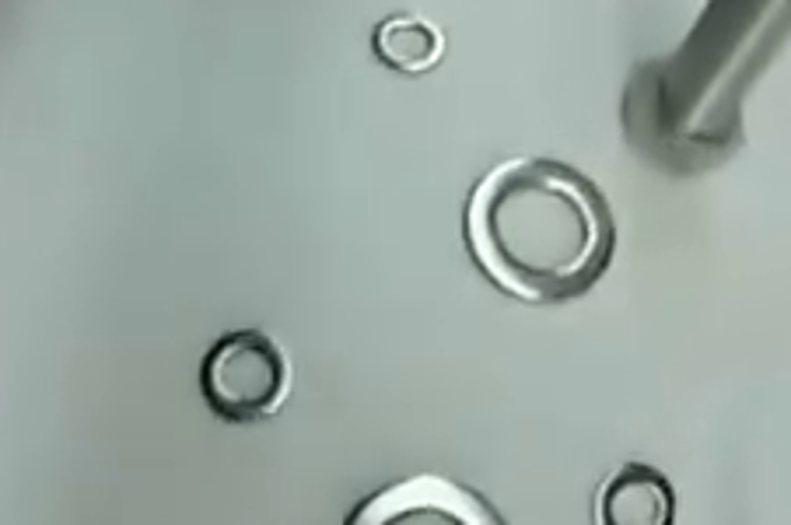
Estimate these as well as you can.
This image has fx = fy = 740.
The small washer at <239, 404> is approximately eighteen millimetres in width.
